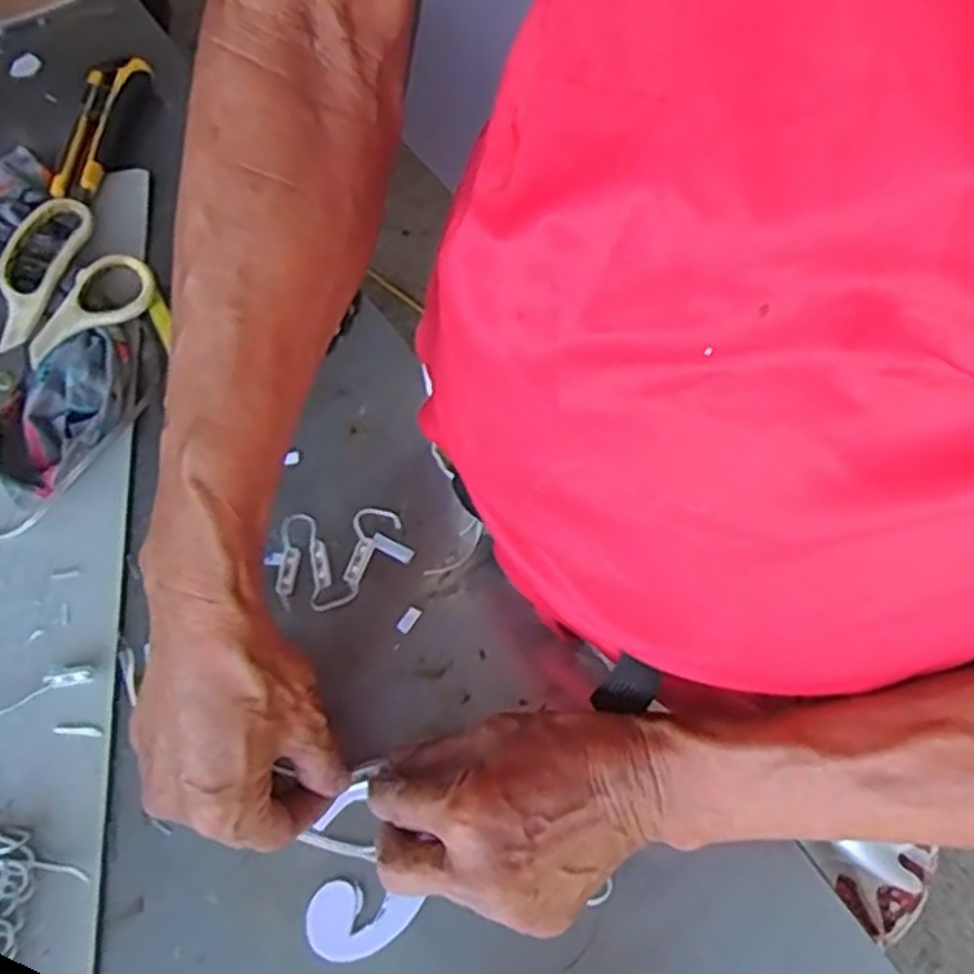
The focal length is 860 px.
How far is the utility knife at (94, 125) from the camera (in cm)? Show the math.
Edges: (127, 57), (62, 198)
True size across the line of sight: about 11.1 cm
Apparent size = sqrt((127 - 62)^2 + (198 - 57)^2) = 155 px
Depth = focal length * true size / apparent size = 860 * 11.1 / 155 = 61.6 cm
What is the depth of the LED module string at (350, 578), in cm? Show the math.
Edges: (265, 558), (413, 558)
True size across the line of sight: about 8.3 cm
Apparent size = 413 - 265 = 148 px
Depth = focal length * true size / apparent size = 860 * 8.3 / 148 = 48.2 cm
